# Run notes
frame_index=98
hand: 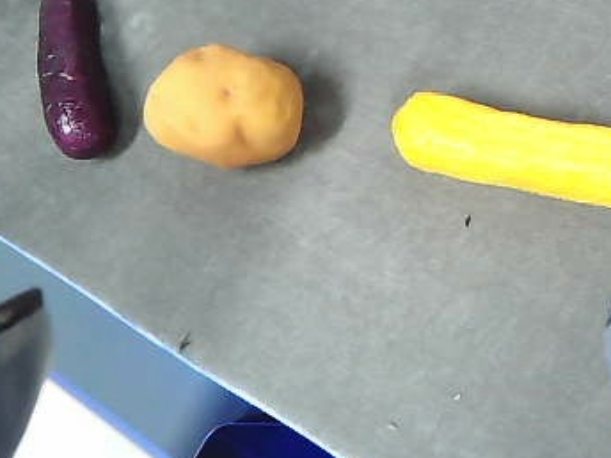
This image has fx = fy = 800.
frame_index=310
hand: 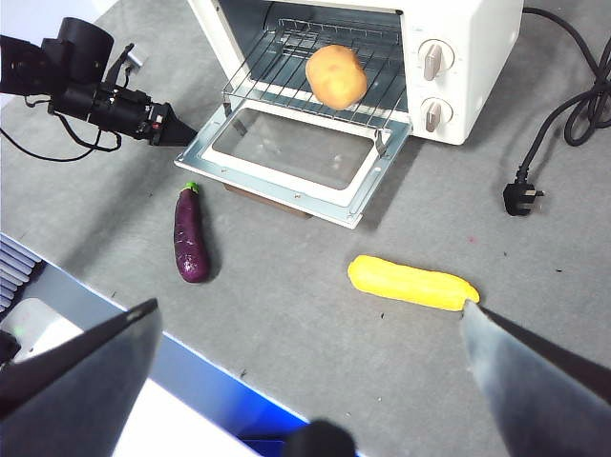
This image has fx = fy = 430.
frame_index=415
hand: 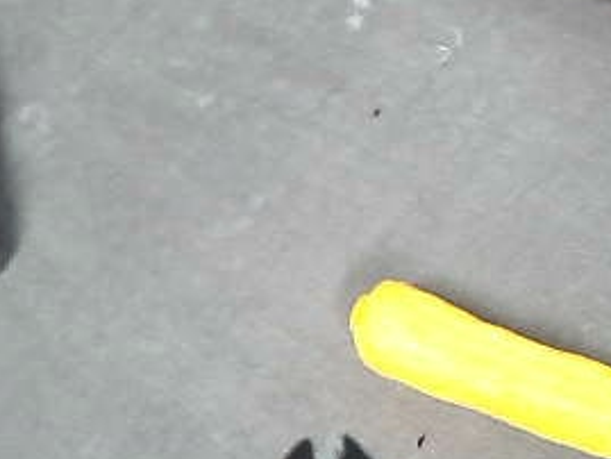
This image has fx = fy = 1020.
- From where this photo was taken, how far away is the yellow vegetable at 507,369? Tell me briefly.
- Around 39.8 centimeters.
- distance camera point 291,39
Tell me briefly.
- Approximately 52.3 centimeters.
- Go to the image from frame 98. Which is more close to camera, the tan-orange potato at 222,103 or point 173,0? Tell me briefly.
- Pretty sure it's the tan-orange potato at 222,103.
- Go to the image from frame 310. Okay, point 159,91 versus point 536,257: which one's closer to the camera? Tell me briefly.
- It looks like point 536,257 is nearer.
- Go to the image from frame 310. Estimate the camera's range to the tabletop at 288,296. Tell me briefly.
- Close to 49.9 centimeters.
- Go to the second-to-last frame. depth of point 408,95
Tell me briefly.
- 48.9 centimeters, roughly.
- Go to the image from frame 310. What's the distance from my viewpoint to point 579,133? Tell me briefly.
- Its depth is about 51.9 centimeters.
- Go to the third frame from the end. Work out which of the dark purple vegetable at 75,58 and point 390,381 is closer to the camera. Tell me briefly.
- Point 390,381, I think.
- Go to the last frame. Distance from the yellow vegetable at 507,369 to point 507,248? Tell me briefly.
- ~7.7 centimeters
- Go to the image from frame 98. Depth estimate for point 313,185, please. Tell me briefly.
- It's roughly 43.3 centimeters from the lens.
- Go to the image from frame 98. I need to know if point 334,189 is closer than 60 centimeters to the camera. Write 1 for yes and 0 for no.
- 1
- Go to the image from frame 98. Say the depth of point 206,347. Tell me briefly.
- 42.8 centimeters from the camera.
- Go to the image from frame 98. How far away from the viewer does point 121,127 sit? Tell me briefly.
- 49.0 centimeters from the camera.
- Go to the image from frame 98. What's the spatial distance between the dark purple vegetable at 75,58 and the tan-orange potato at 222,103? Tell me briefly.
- Roughly 12.7 centimeters in a straight line.
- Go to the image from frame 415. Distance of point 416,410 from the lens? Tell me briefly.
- Looks like 43.1 centimeters.
